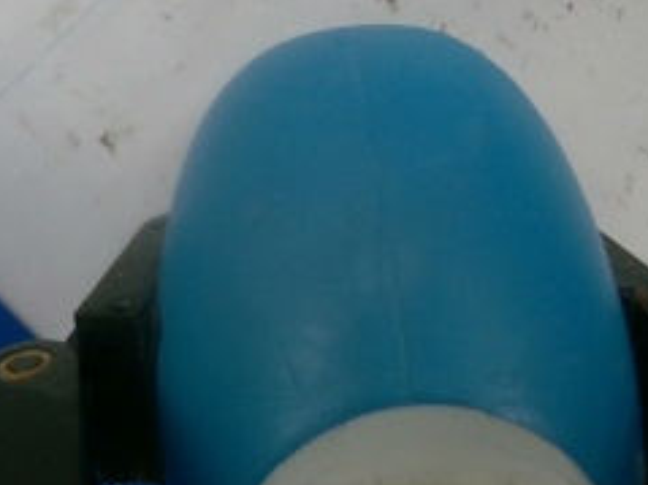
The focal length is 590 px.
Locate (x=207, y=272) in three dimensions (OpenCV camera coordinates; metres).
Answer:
(-0.015, 0.004, 0.077)

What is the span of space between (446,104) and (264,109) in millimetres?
26

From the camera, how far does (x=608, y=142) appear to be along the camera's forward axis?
22.2cm

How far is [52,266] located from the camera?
0.764 feet

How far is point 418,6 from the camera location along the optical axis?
0.693ft

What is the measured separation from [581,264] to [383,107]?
0.03 meters

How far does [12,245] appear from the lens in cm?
23.1

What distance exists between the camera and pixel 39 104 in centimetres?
21.9

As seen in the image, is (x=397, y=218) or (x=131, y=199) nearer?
(x=397, y=218)

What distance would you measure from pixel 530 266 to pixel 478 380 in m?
0.02

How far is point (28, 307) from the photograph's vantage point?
0.776 feet

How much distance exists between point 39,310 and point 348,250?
20.4 centimetres

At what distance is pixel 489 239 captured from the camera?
74mm

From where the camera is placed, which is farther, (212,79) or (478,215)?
(212,79)

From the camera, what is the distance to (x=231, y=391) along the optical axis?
70mm

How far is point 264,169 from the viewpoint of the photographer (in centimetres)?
8.0

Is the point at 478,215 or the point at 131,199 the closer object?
the point at 478,215

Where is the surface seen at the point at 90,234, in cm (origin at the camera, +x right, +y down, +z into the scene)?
(-9.2, -0.3, 23.0)

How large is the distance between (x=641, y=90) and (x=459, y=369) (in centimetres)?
19.5

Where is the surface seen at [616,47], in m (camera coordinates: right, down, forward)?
(0.107, -0.072, 0.214)
